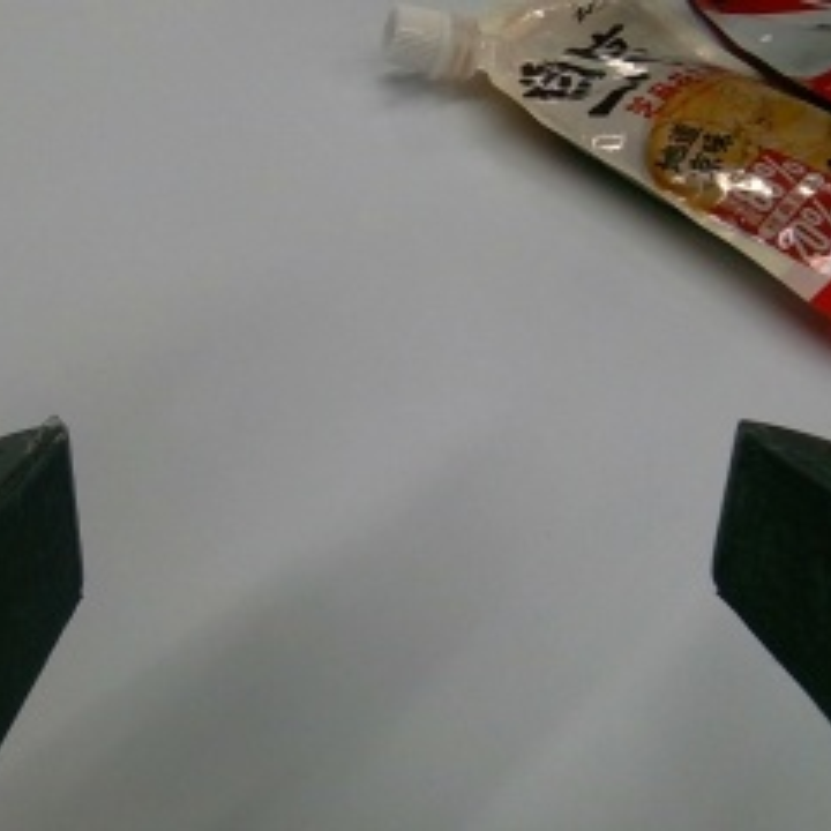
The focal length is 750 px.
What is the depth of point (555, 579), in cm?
14.7
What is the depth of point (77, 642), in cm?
13.7
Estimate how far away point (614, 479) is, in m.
0.160
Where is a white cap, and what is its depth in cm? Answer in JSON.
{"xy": [431, 43], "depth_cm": 22.4}
